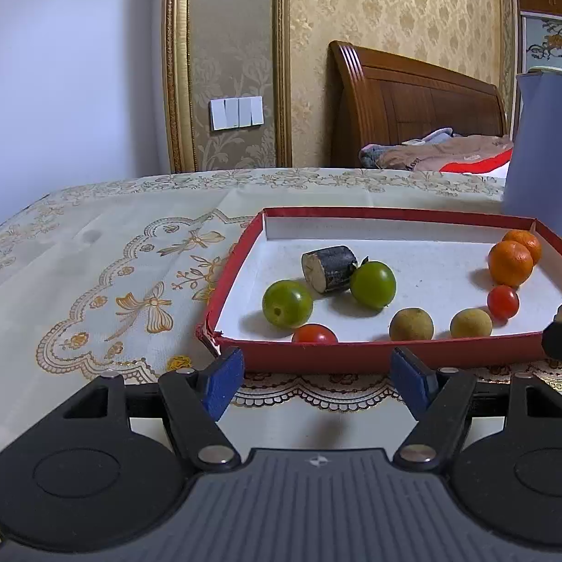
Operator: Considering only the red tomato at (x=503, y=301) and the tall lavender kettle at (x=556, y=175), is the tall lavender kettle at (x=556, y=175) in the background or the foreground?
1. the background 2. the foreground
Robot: 1. the background
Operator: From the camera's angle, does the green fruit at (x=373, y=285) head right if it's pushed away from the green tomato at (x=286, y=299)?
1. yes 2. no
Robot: 1. yes
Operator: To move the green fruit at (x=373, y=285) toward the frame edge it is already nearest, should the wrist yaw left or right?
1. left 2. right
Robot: 1. left
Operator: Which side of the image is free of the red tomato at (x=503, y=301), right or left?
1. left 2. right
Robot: 1. left
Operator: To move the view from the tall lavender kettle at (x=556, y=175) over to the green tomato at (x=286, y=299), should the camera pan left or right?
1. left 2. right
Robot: 1. left
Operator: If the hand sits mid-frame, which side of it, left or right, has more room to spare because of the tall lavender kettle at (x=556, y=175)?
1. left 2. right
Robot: 1. left
